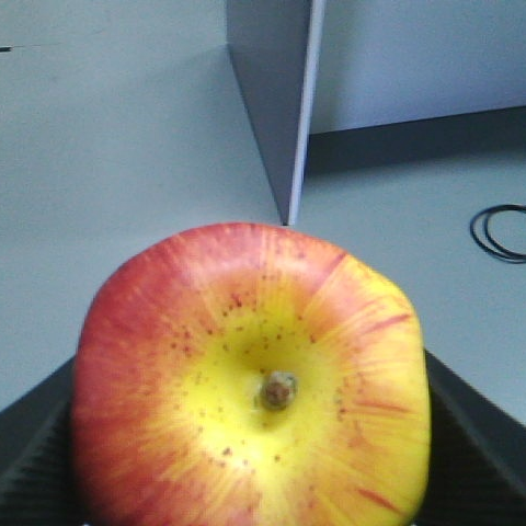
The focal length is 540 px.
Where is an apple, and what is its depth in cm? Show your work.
Pixel: (251, 380)
Opposite edges: (75, 374), (425, 374)
Span in the image = 425 - 75 = 350 px
Physical span ≈ 6.0 cm
Distance from the camera = focal length · physical span / span in the image = 540 · 6.0 / 350 = 9.3 cm
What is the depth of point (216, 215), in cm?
134.8
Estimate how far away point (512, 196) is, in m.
1.45
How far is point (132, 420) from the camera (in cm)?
8.5
